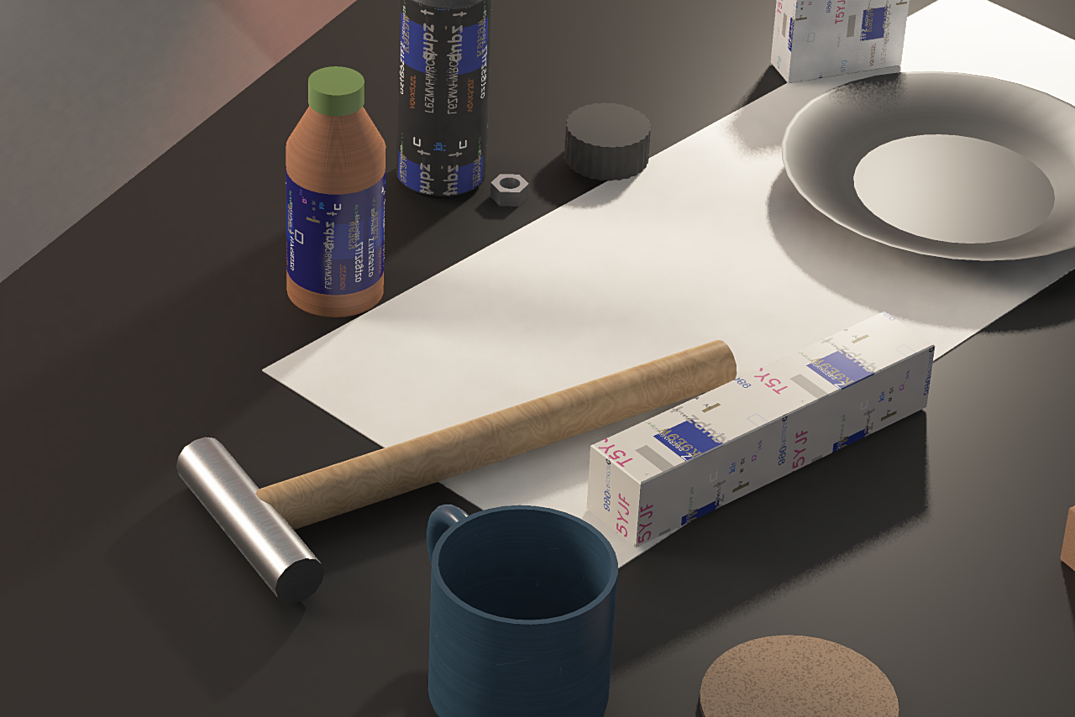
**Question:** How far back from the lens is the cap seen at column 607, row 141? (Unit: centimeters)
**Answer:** 186 centimeters

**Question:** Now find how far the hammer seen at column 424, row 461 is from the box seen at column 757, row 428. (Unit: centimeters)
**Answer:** 17 centimeters

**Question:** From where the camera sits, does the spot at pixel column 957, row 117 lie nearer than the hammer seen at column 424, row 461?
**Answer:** no

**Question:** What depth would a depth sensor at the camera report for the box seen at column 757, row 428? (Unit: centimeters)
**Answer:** 161 centimeters

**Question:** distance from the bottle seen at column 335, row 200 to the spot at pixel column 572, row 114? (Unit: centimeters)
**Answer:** 23 centimeters

